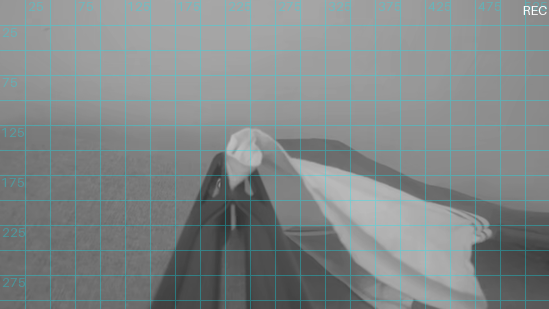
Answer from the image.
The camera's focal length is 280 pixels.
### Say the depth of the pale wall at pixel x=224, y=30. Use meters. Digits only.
0.379

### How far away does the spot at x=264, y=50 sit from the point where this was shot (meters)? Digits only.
0.397

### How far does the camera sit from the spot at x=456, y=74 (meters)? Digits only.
0.427

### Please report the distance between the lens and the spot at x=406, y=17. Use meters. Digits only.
0.374

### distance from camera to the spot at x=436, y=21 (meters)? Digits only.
0.377

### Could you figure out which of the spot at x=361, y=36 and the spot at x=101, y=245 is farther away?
spot at x=361, y=36

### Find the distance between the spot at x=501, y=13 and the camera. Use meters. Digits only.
0.373

